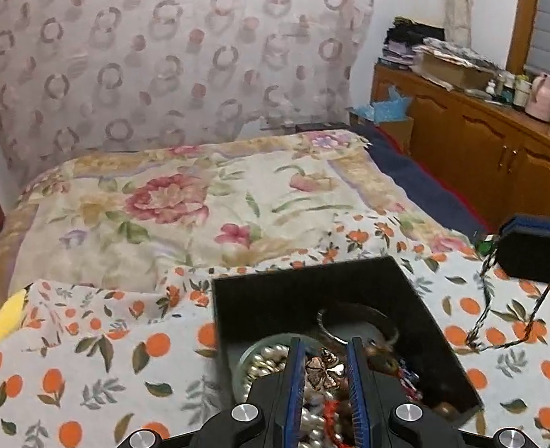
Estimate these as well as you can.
As the crow flies, the surface at (197, 27) to the surface at (211, 370) is 185.0 cm.
As the crow flies, the surface at (498, 366) to the surface at (432, 384) is 8.6 cm.
As the crow flies, the surface at (216, 104) to the surface at (60, 106) is 92.8 cm.
Measured from the camera, the surface at (283, 405) is 7.9 cm away.
The surface at (60, 106) and the surface at (432, 384) differ in depth, and the closer of them is the surface at (432, 384).
The surface at (498, 366) appears at a camera distance of 20.6 cm.
The camera sees the surface at (197, 27) at a depth of 158.5 cm.
In this image, the depth of the surface at (216, 104) is roughly 186.7 cm.
